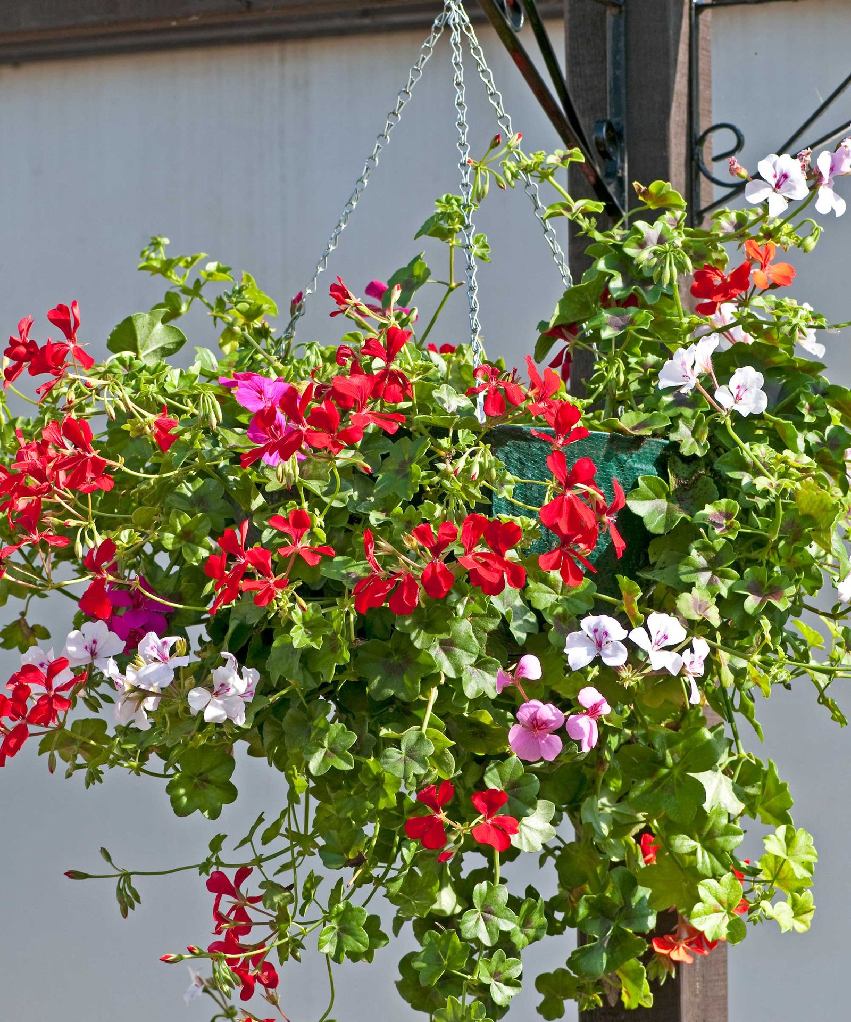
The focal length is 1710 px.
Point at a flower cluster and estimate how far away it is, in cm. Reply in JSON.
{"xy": [477, 829], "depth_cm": 120.1}
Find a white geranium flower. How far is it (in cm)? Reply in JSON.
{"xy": [226, 693], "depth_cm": 122.6}
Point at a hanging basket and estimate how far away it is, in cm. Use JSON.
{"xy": [608, 467], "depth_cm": 130.0}
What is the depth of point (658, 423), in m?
1.29
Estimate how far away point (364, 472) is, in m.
1.28
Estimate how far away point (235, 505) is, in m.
1.31
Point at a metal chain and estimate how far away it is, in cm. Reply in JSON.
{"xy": [510, 132], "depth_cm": 142.6}
